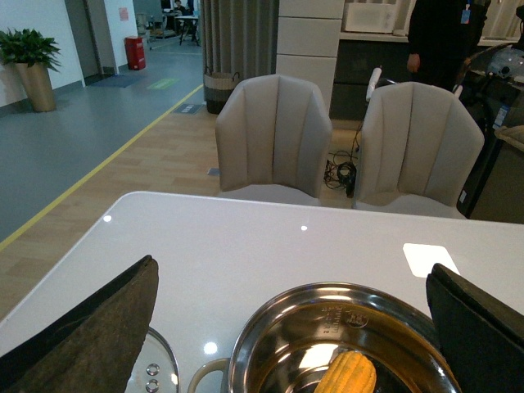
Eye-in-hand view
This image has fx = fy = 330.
Do I correct left or right to get aligned with the pot at (344,343)? Reply in plain English.
It's right for the pot at (344,343).
To center the gripper's aim on the pot at (344,343), which vertical direction in the camera picture? Reply in plain English.
Camera frame says down.
